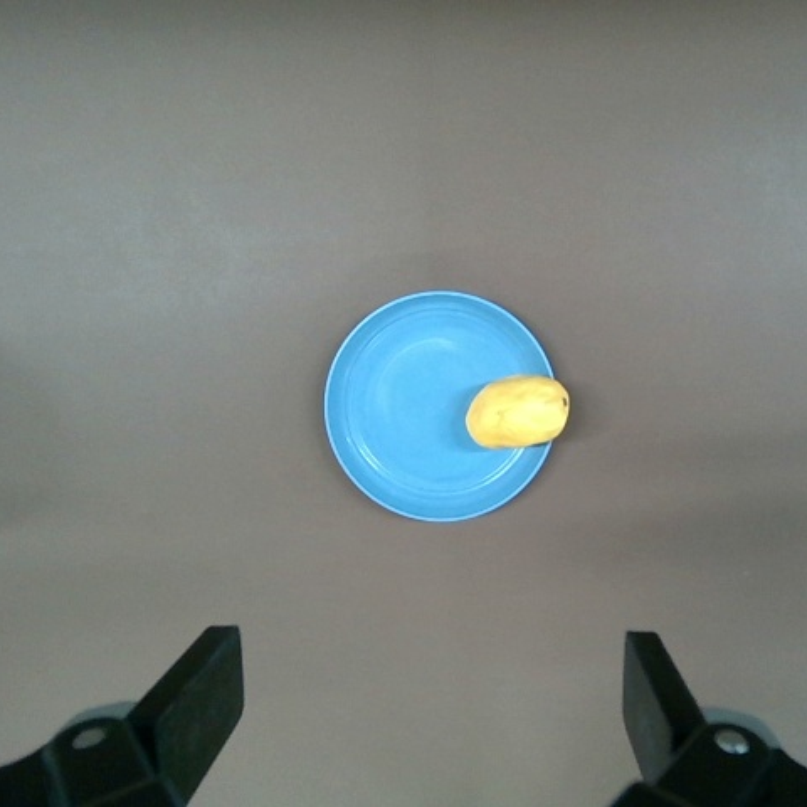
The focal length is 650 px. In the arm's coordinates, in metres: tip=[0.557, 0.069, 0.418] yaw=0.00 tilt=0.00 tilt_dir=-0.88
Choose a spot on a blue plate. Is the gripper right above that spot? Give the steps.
Blue plate: at (411, 421)
Going straight down, the gripper lands at: (464, 418)
Offset right in the picture ≈ -0.048 m
Offset up in the picture ≈ -0.001 m
Picture right, in the arm's axes = (cos(yaw), sin(yaw)) = (cos(0.00), sin(0.00)) = (1.000, 0.000)
Picture up, in the arm's axes = (-sin(yaw), cos(yaw)) = (0.000, 1.000)
Move = offset right · picture right + offset up · picture up = -0.048 · (1.000, 0.000) + (-0.001) · (0.000, 1.000) = (-0.048, -0.001) m
Goal = tip + move = (0.557, 0.069) + (-0.048, -0.001) = (0.509, 0.068) m
Length of the move = √((-0.048)² + (-0.001)²) = 0.048 m
Lined up (within 0.02 m)? 0.048 ≥ 0.02, so no
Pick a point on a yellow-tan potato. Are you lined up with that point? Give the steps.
Yellow-tan potato: at (518, 411)
Going straight down, the gripper lands at: (464, 418)
Offset right in the picture ≈ 0.044 m
Offset up in the picture ≈ 0.014 m
Picture right, in the arm's axes = (cos(yaw), sin(yaw)) = (cos(0.00), sin(0.00)) = (1.000, 0.000)
Picture up, in the arm's axes = (-sin(yaw), cos(yaw)) = (0.000, 1.000)
Move = offset right · picture right + offset up · picture up = 0.044 · (1.000, 0.000) + 0.014 · (0.000, 1.000) = (0.044, 0.014) m
Goal = tip + move = (0.557, 0.069) + (0.044, 0.014) = (0.601, 0.083) m
Length of the move = √(0.044² + 0.014²) = 0.046 m
Lined up (within 0.02 m)? 0.046 ≥ 0.02, so no
